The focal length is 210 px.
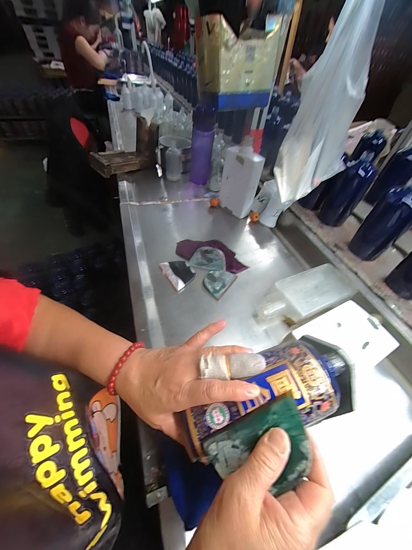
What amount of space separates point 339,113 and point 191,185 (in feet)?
1.64

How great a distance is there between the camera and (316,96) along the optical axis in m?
0.35

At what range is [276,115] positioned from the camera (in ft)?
2.57

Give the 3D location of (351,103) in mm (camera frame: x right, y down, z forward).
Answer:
(255, -302, 366)

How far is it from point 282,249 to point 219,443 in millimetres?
498

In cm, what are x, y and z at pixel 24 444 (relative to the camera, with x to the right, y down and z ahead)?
(-14.2, 13.2, 16.3)

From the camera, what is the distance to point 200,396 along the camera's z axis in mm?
204

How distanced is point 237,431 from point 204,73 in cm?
70.3

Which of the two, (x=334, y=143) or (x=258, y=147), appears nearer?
(x=334, y=143)

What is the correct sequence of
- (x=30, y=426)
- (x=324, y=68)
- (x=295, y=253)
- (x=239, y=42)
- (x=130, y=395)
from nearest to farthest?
(x=30, y=426) → (x=130, y=395) → (x=324, y=68) → (x=239, y=42) → (x=295, y=253)

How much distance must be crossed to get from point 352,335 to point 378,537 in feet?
0.79

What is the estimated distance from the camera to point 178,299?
16.84 inches

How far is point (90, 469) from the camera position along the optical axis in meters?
0.19

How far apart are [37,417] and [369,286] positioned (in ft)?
1.97

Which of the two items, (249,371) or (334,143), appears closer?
(249,371)

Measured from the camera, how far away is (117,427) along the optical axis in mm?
295

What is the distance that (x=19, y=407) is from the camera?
6.79 inches

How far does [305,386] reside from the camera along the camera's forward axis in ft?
0.69

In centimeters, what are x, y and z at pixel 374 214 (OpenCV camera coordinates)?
(39.9, -14.5, 49.4)

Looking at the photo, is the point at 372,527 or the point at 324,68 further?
the point at 324,68

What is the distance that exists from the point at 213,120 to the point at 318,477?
80.8 centimetres

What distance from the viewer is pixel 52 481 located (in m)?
0.16

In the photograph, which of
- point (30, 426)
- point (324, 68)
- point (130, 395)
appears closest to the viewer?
point (30, 426)
